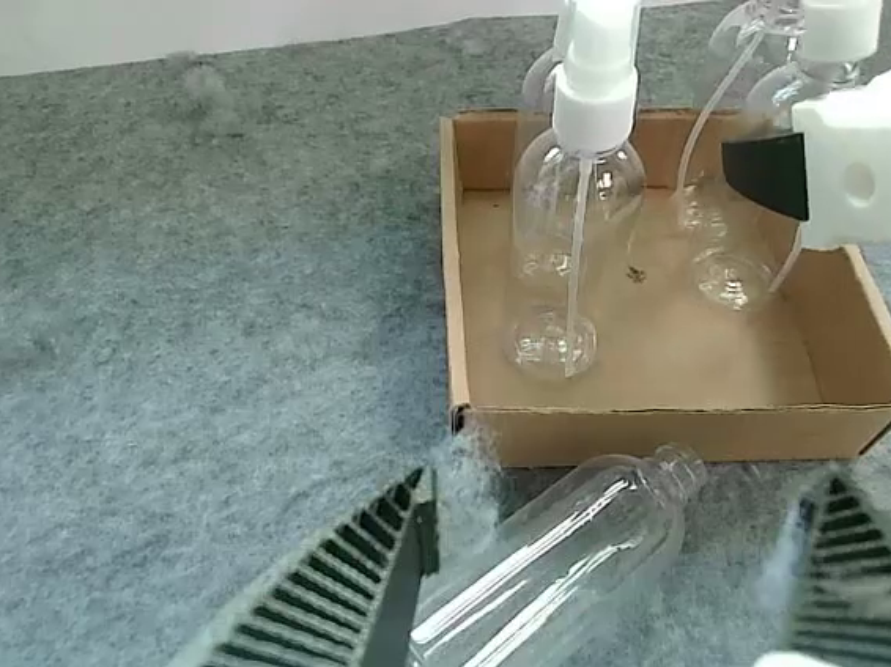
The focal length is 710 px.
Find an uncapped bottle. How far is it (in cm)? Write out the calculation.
Location: (539, 589)
Opposite edges: (510, 518), (603, 631)
Size in pixels = sqrt((603 - 510)^2 + (631 - 518)^2) = 146 px
Real size ≈ 4.7 cm
Distance = focal length * real size / size in pixels = 710 * 4.7 / 146 = 22.9 cm
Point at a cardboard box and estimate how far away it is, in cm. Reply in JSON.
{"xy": [683, 434], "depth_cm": 24.2}
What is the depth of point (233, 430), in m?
0.263
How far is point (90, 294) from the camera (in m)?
0.298
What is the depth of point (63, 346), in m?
0.283
